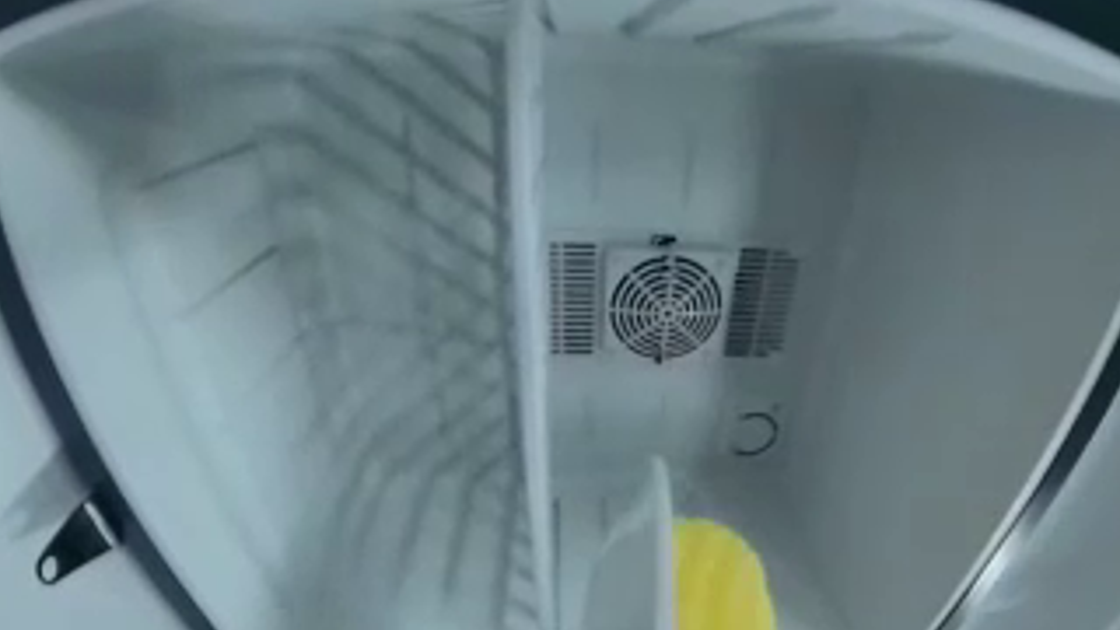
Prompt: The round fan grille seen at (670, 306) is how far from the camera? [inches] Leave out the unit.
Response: 15

